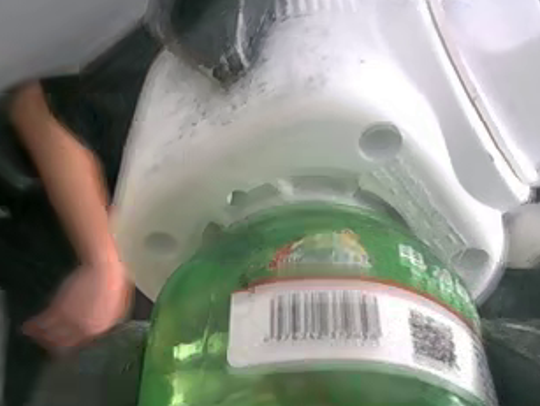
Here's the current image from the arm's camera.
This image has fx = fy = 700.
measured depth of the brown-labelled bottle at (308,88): not in view
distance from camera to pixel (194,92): 10.6 centimeters
